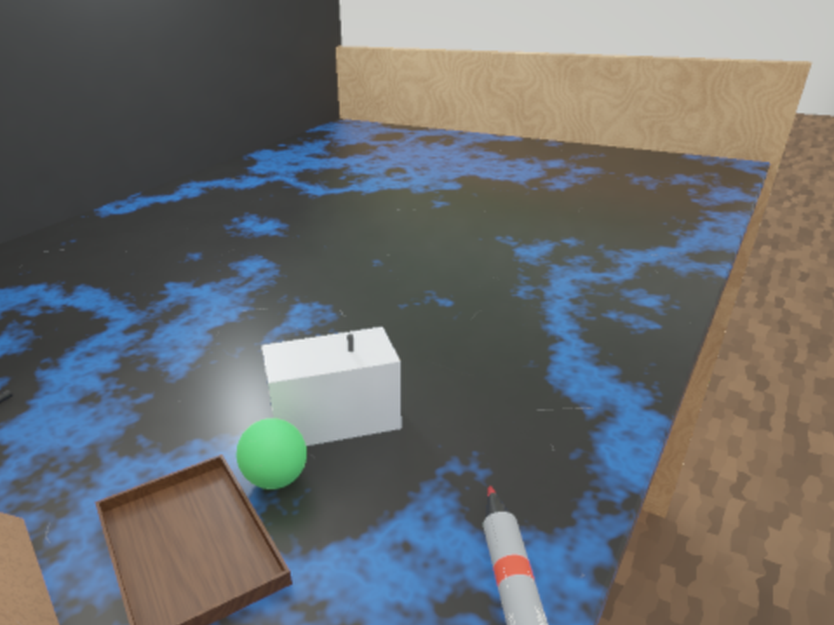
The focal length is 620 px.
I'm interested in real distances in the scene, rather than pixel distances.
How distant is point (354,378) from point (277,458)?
6.8 cm
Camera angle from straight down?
61 degrees
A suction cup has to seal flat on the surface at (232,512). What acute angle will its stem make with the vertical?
0 degrees
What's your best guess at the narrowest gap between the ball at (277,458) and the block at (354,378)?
0.5 cm
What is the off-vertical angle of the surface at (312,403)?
0 degrees
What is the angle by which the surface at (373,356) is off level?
1 degree
